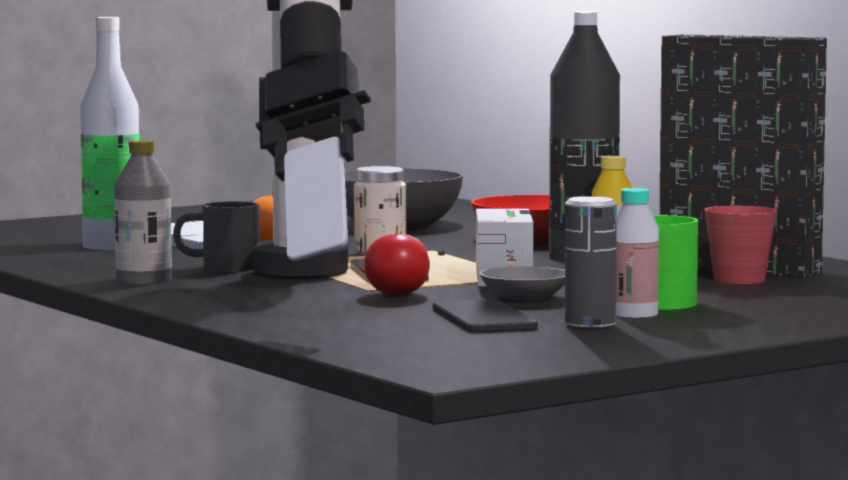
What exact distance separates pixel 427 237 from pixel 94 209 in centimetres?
45.2

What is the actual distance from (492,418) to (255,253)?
34.50 inches

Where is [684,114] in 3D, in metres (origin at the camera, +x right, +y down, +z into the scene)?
(0.318, -0.153, 2.742)

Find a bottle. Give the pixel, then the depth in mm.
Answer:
[105,136], 2916 mm

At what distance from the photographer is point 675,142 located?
2.753 metres

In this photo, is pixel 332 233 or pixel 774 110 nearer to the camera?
pixel 332 233

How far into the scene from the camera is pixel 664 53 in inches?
108.17

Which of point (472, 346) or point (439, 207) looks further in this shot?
point (439, 207)

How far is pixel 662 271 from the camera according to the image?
2.449 metres

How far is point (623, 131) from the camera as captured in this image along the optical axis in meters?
3.166

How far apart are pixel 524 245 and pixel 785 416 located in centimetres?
54.1

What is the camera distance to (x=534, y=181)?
10.971 ft

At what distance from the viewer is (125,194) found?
8.647 ft

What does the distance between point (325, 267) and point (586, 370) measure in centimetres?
63.3

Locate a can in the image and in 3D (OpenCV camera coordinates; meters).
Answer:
[590,263], at (0.171, 0.024, 2.313)

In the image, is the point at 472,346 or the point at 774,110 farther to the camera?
the point at 774,110

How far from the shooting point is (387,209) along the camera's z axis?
2848 mm

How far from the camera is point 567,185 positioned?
2.798m

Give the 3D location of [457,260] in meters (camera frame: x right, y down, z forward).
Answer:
(0.042, 0.026, 2.822)
